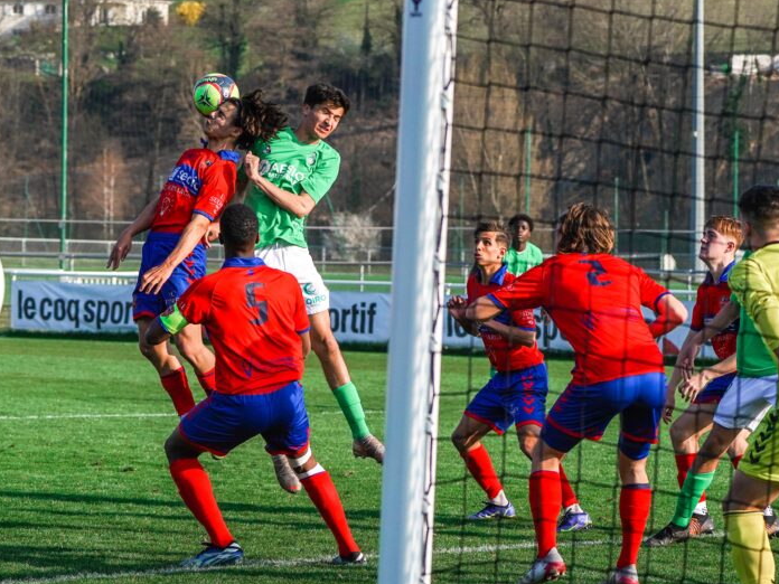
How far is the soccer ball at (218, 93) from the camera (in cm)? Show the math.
Edges: (193, 104), (233, 79)
Actual span ≈ 25.6 cm
Apparent span = √((233 − 193)² + (104 − 79)²) = 47 px
Focal length ≈ 2610 px
Depth = focal length × actual span ÷ apparent span = 2610 × 25.6 ÷ 47 = 1421.6 cm
